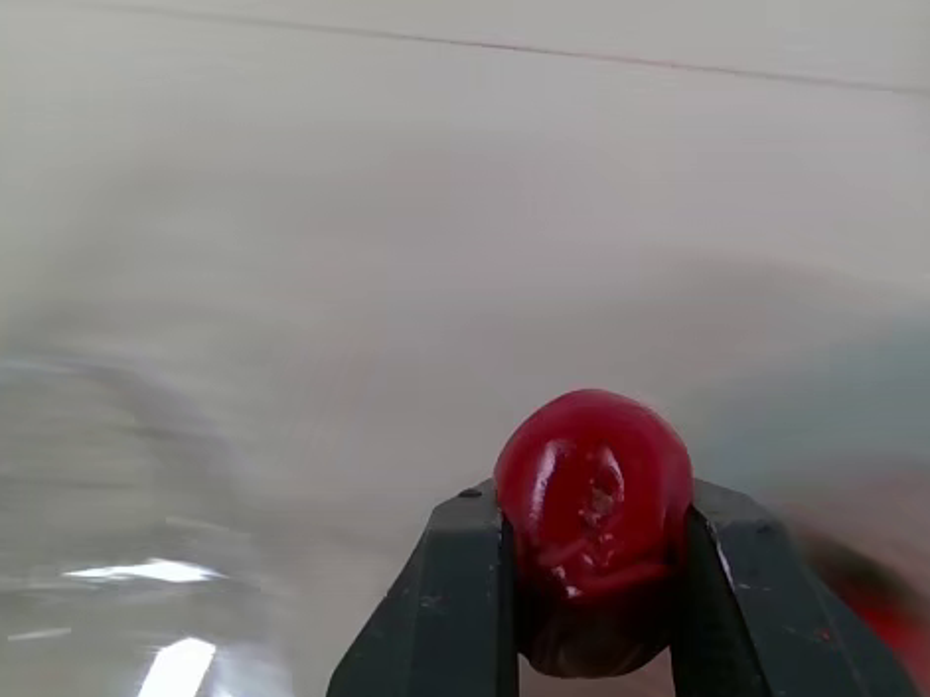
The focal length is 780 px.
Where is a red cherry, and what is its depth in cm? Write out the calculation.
Position in the image: (595, 476)
Opposite edges: (594, 391), (594, 676)
Size in the image = 676 - 391 = 285 px
True size ≈ 3.0 cm
Depth = focal length × true size / size in the image = 780 × 3.0 / 285 = 8.2 cm
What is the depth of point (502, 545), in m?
0.075
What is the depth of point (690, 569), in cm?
7.8
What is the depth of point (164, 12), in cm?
33.4
